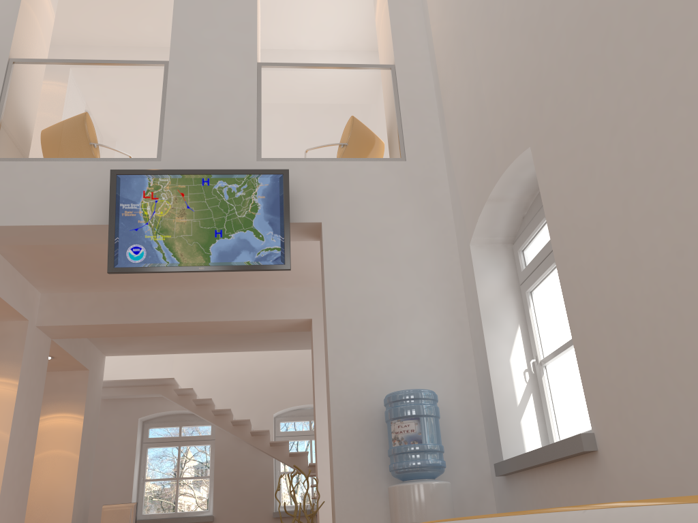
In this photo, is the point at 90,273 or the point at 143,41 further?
the point at 143,41

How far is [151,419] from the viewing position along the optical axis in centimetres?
1070

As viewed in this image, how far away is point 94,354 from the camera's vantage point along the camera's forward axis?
8975 mm

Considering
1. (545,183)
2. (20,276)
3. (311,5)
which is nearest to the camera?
(545,183)

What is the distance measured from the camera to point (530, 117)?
3496mm

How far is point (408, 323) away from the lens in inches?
185

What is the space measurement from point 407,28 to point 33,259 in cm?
446

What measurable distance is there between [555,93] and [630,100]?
714 mm

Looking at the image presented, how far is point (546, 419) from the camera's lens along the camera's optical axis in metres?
4.12

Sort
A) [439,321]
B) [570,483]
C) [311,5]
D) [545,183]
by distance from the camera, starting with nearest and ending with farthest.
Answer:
[570,483] → [545,183] → [439,321] → [311,5]

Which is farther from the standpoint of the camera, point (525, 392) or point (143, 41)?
point (143, 41)

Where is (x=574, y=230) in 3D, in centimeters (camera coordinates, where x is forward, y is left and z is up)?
(299, -112, 15)

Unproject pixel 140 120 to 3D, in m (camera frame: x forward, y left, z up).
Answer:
(5.29, 1.83, 1.24)

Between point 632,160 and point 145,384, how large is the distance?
8.89 m

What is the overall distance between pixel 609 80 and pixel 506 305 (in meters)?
2.17

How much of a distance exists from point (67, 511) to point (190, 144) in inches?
221

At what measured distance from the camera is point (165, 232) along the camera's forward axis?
15.4 ft

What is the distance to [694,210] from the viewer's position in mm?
2114

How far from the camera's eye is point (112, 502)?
32.1ft

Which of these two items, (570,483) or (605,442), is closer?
(605,442)

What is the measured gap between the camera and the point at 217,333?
7.53 metres

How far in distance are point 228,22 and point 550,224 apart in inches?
157

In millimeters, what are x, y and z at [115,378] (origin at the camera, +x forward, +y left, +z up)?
(10600, 4094, -2050)
